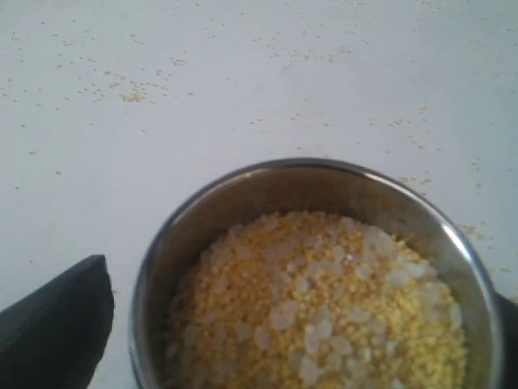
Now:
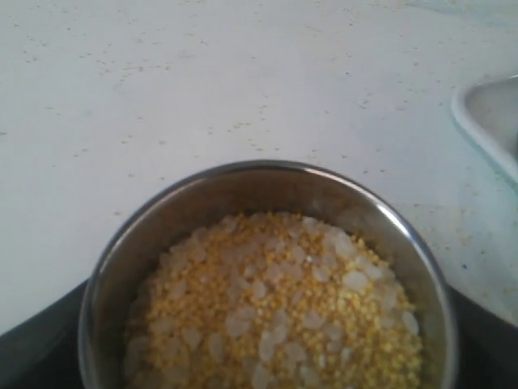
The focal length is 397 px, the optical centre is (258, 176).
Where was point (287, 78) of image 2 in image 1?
[449, 86]
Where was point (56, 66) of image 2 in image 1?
[231, 46]
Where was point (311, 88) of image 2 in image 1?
[474, 99]
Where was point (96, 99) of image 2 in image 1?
[266, 78]
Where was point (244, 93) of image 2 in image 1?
[403, 93]
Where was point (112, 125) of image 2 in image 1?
[279, 103]
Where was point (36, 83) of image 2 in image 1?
[214, 58]
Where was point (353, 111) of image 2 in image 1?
out of view
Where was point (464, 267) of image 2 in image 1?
out of view
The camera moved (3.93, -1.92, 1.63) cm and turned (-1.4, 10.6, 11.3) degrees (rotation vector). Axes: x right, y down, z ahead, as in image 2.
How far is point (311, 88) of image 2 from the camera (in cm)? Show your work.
Match in image 1: (474, 99)
Lens distortion: small
Without the rotation = (474, 99) rotated by (1.4, -10.6, -11.3) degrees = (370, 64)
Parallax in x = 370 - 311 = 59 px
Pixels from centre = 370 - 258 = 112 px
Depth = (focal length · move right - pixels from centre · move ahead) / parallax = (397 · 3.93 - 112 · 1.63) / 59 = (1560.21 - 182.56) / 59 = 1377.65 / 59 = 23.4 cm
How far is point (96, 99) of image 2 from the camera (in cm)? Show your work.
Match in image 1: (266, 78)
Lens distortion: small
Without the rotation = (266, 78) rotated by (1.4, -10.6, -11.3) degrees = (171, 73)
Parallax in x = 171 - 96 = 75 px
Pixels from centre = 171 - 258 = -87 px
Depth = (focal length · move right - pixels from centre · move ahead) / parallax = (397 · 3.93 - (-87) · 1.63) / 75 = (1560.21 - (-141.81)) / 75 = 1702.02 / 75 = 22.7 cm
